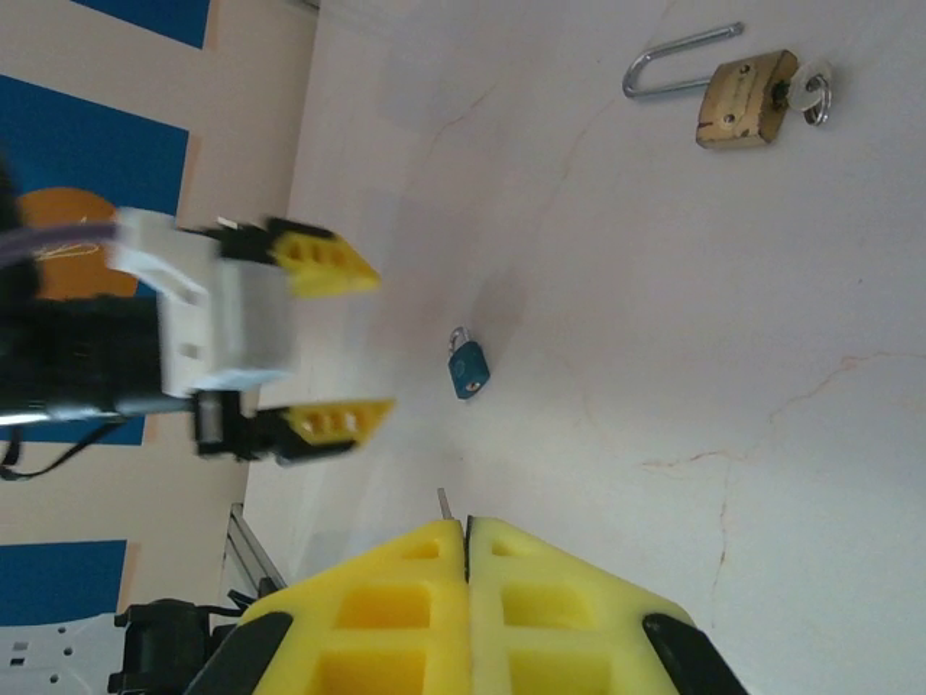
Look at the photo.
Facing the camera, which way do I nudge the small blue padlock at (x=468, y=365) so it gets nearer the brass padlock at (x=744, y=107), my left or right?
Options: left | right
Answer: left
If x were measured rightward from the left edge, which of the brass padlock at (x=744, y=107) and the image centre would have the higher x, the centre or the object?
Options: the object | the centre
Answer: the object
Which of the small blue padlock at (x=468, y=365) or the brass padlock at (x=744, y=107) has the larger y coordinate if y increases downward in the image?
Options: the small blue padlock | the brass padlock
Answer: the small blue padlock
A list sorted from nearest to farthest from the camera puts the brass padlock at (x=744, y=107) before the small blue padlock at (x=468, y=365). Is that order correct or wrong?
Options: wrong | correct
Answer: correct
